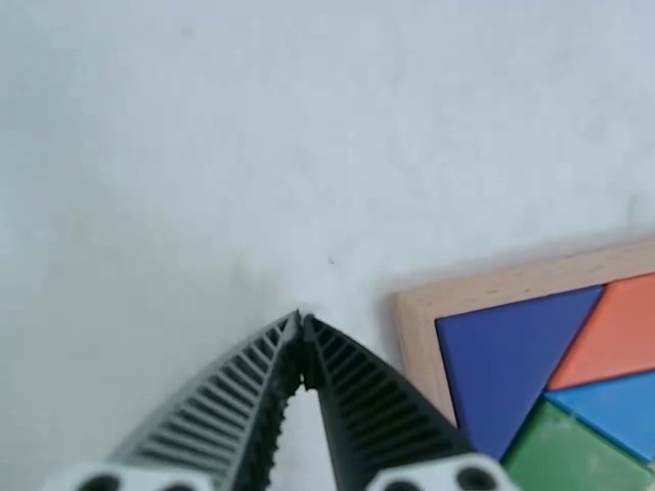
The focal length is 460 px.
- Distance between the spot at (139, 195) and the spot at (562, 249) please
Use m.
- They're about 0.132m apart.
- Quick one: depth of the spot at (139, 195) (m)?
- Somewhere near 0.148m.
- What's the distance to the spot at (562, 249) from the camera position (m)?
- The camera is 0.140m from the spot at (562, 249).
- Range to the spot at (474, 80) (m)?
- That's 0.144m.
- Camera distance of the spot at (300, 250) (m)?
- Somewhere near 0.145m.
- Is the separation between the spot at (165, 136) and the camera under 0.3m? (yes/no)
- Yes
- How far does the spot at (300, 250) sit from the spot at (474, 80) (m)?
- I get 0.075m.
